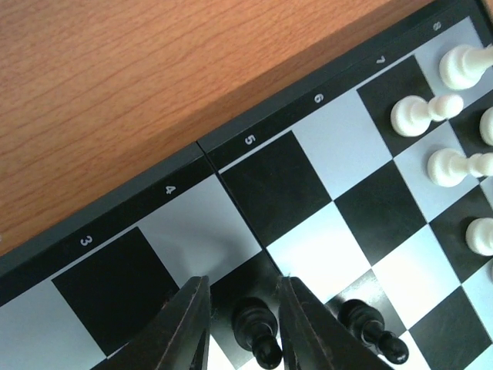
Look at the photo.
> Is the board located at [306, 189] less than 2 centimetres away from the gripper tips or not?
no
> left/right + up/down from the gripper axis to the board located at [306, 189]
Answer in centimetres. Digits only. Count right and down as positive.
(2.3, -2.3)
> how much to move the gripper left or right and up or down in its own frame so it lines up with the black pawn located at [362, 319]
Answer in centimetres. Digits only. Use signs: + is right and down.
(4.3, 2.0)
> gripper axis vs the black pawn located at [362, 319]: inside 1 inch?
no
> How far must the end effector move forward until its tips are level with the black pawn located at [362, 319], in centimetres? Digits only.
0.8
